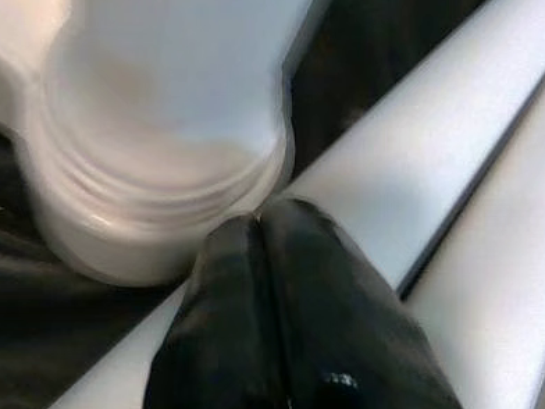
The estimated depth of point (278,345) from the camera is 2.6 inches.
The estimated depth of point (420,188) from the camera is 5.0 inches.
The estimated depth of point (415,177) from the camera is 5.0 inches.
